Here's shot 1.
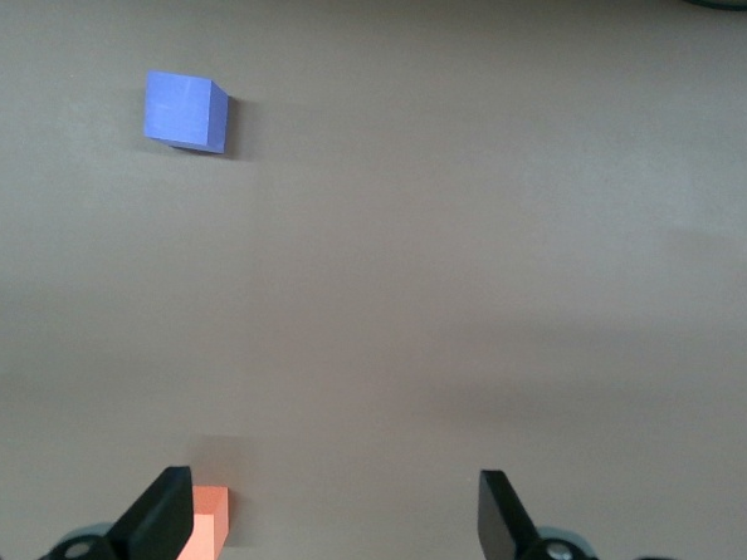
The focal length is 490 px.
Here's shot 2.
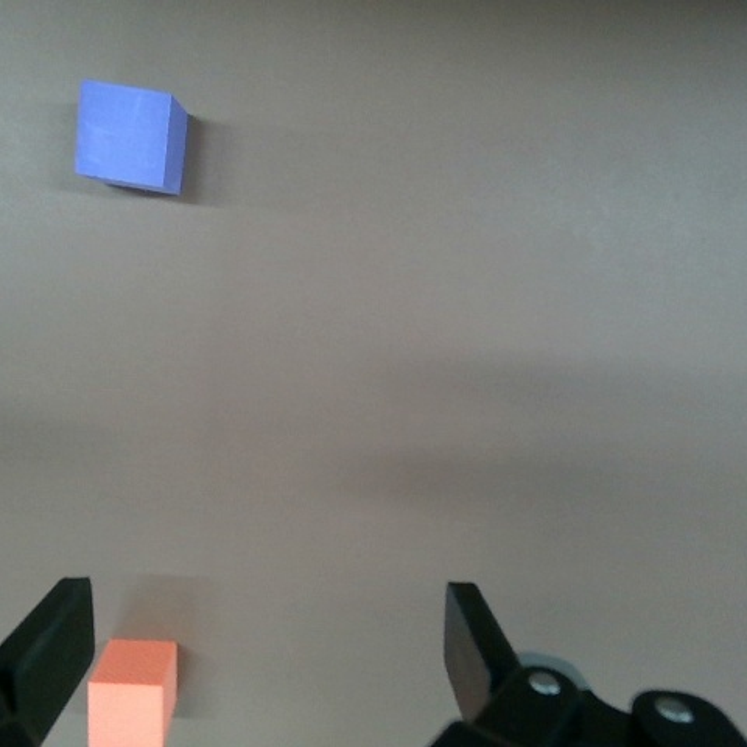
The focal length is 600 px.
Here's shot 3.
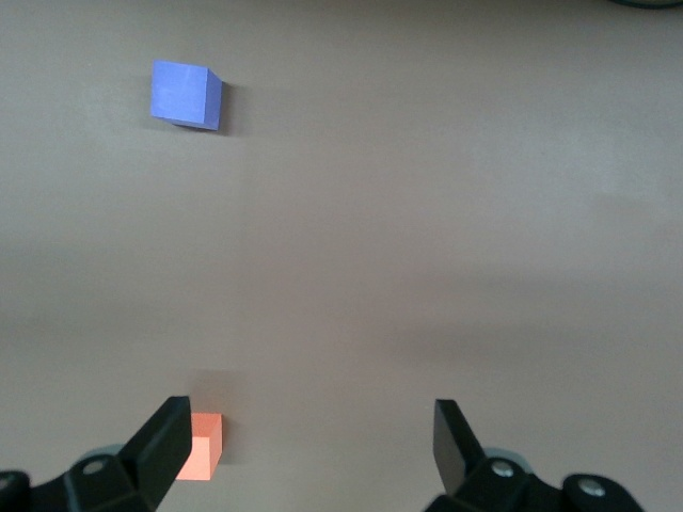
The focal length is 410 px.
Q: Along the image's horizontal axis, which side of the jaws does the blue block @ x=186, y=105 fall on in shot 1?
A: left
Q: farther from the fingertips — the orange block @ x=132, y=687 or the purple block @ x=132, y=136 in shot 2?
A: orange block
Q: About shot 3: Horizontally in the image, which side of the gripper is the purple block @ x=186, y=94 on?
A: left
